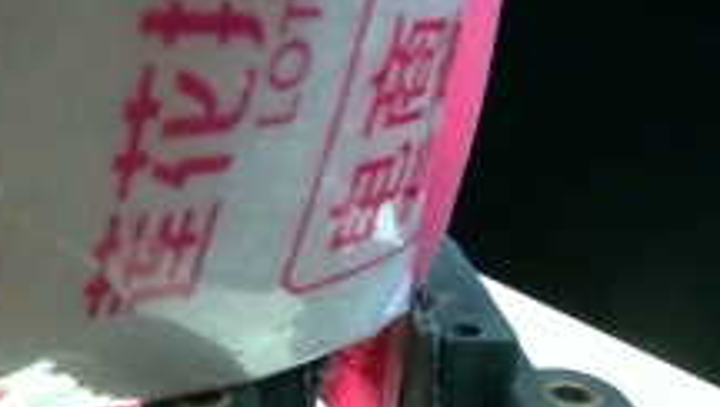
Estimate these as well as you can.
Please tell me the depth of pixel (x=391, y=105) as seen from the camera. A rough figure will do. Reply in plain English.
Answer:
Pixel (x=391, y=105) sits 7 cm from the camera.
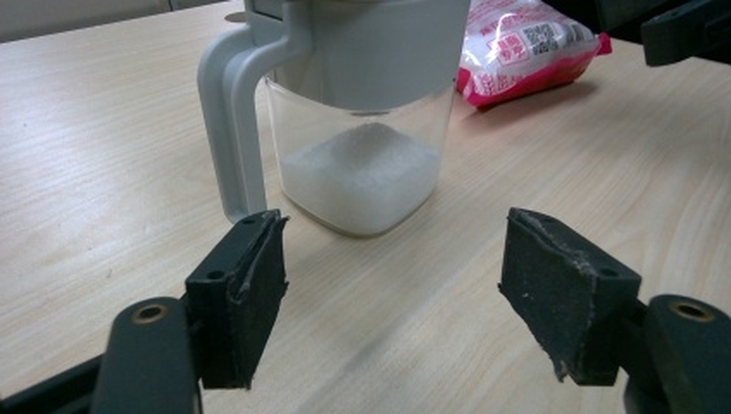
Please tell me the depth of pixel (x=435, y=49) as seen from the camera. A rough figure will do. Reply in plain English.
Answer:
Pixel (x=435, y=49) sits 13 cm from the camera.
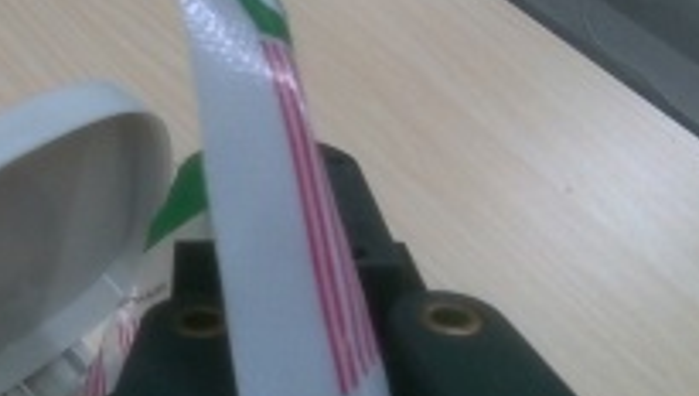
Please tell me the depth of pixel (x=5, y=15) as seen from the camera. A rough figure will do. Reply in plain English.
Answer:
Pixel (x=5, y=15) sits 38 cm from the camera.
